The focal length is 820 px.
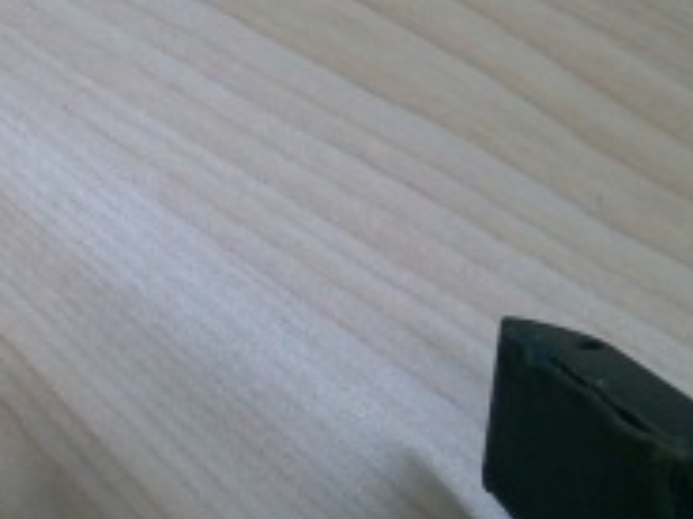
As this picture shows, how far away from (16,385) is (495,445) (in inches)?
2.54

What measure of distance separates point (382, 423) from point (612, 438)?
46mm

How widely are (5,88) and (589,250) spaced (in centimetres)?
10.2

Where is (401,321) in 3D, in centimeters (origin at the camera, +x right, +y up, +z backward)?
(0.8, -1.0, -12.8)

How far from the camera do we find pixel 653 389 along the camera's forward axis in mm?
82

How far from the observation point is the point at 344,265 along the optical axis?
0.432 feet

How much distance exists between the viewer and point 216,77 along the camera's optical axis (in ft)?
0.486

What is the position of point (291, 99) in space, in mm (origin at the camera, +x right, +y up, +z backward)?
(-10, 28, -149)

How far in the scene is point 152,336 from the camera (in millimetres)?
118

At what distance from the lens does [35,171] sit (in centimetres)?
13.0

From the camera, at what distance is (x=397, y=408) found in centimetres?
12.0

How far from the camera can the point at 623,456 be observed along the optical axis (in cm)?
7.5

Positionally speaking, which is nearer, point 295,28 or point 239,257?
point 239,257

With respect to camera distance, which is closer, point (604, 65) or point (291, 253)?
point (291, 253)

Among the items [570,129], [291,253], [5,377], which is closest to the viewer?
[5,377]

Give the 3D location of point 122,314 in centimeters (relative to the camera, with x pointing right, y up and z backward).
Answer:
(-3.3, -0.8, -11.9)

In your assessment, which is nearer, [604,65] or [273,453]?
[273,453]

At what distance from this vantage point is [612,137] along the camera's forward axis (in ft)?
0.516

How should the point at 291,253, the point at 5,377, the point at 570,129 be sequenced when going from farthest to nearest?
the point at 570,129, the point at 291,253, the point at 5,377

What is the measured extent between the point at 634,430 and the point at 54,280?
0.270 feet

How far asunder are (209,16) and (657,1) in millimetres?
89

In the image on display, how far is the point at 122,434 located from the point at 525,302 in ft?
0.214

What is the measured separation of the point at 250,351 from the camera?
120 mm
